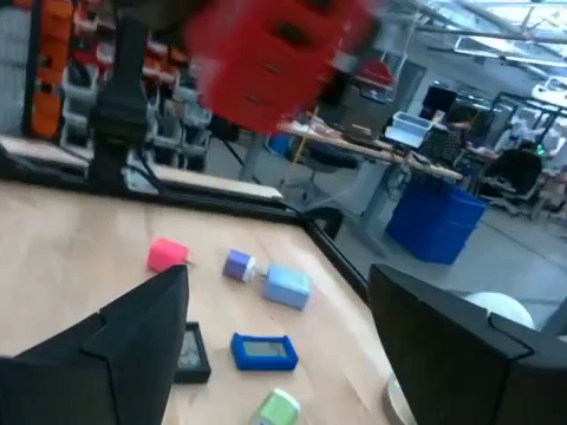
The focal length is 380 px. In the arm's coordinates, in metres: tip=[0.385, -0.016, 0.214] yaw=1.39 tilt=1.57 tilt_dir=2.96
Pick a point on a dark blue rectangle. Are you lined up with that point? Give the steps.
Dark blue rectangle: at (264, 352)
Going straight down, the gripper lands: below the picture
Error right in the picture: about 0.065 m
Error up in the picture: about 0.208 m
Picture right, in the arm's axes = (cos(yaw), sin(yaw)) = (cos(1.39), sin(1.39)) = (0.180, 0.984)
Picture up, in the arm's axes = (-sin(yaw), cos(yaw)) = (-0.984, 0.180)
Move = error right * picture right + error up * picture up = 0.065 * (0.180, 0.984) + 0.208 * (-0.984, 0.180) = (-0.193, 0.101) m
Target = tip + move = (0.385, -0.016) + (-0.193, 0.101) = (0.192, 0.085) m
Distance to move = sqrt((-0.193)^2 + 0.101^2) = 0.218 m
Lined up (within 0.02 m)? 0.218 >= 0.02, so no
